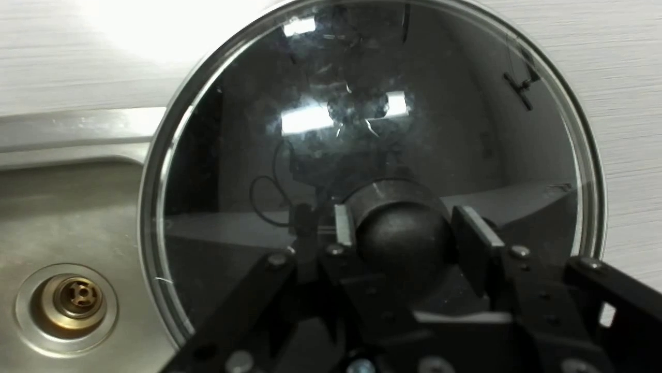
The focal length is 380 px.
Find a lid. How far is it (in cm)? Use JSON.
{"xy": [357, 92], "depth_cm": 20.2}
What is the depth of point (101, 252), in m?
0.46
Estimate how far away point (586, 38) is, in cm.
34.1
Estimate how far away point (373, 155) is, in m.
0.20
